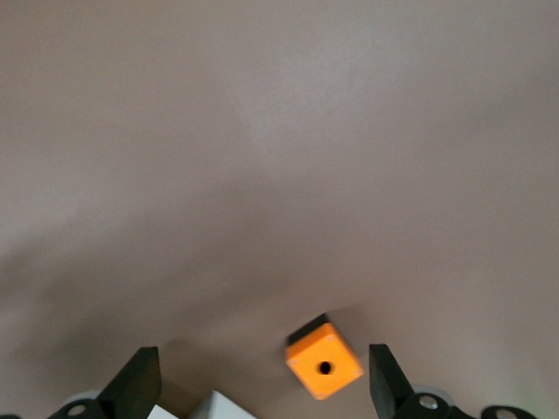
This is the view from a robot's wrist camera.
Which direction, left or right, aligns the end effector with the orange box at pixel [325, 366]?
right
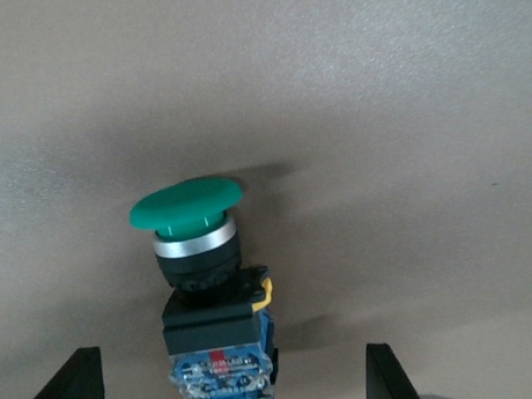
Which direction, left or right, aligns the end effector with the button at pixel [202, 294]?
left
